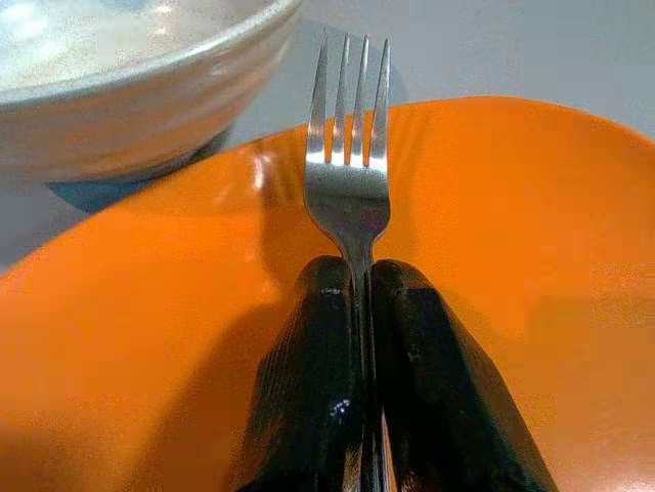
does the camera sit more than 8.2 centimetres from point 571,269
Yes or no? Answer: Yes.
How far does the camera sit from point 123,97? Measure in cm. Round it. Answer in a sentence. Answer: I'd estimate 8 centimetres.
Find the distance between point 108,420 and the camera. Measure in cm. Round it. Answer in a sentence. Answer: I'd say 9 centimetres.
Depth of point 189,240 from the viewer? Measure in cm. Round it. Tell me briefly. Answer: About 12 centimetres.
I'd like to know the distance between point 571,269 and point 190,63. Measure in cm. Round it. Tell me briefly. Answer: Looks like 11 centimetres.
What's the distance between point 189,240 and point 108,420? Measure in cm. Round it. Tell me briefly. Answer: Around 5 centimetres, point to point.
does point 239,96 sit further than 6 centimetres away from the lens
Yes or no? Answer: Yes.
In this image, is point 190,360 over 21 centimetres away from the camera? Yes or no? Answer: No.
